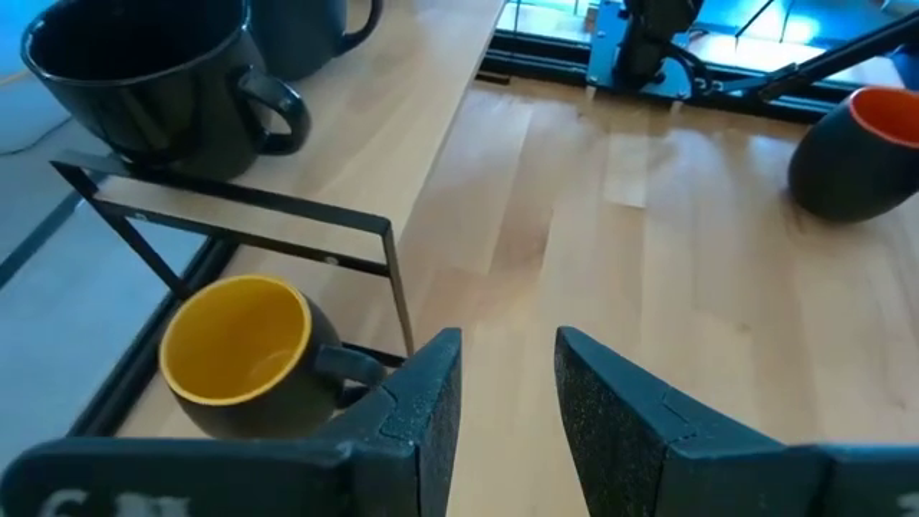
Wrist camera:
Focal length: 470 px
What three-part shift, in the hand's frame, reaches the yellow mug at x=237, y=352? (Unit: cm) Use a full sentence.
Relative to the gripper's fingertips, the yellow mug at x=237, y=352 is positioned 16.7 cm left, 11.2 cm down and 18.2 cm forward.
